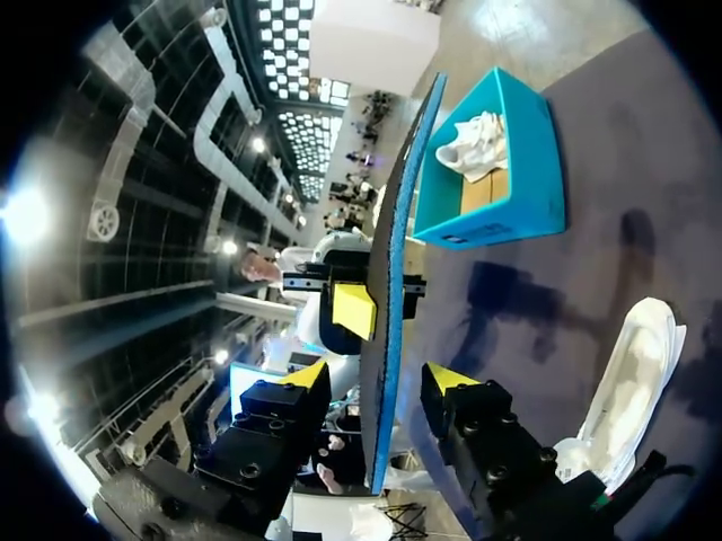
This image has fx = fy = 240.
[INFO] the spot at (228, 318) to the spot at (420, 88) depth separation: 1.91 m
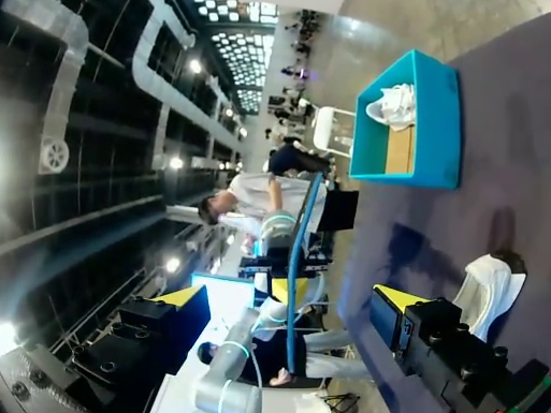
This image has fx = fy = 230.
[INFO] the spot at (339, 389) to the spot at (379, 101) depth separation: 1.59 m
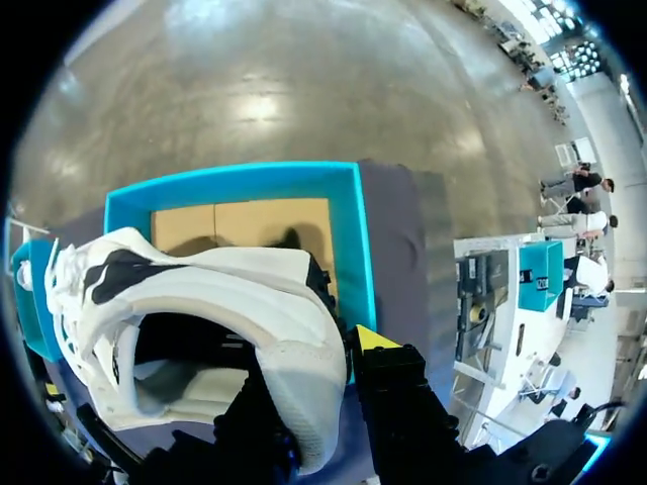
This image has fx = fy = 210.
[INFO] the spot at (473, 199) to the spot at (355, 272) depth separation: 1.29 m
